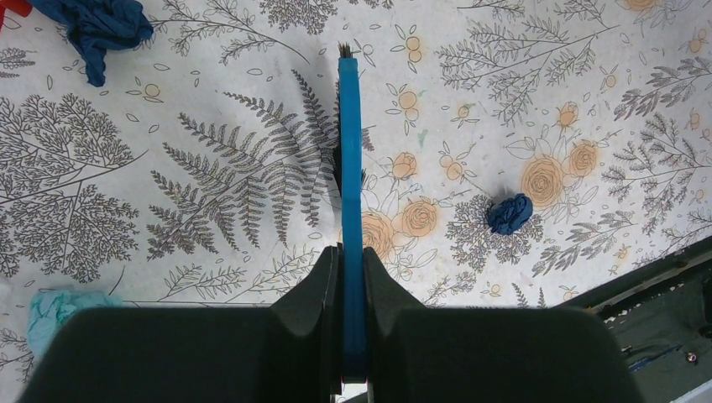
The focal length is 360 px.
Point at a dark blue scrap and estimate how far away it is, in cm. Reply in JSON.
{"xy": [508, 217], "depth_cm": 26.1}
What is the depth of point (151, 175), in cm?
21.2
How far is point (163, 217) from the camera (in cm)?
21.7
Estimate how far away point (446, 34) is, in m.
0.244
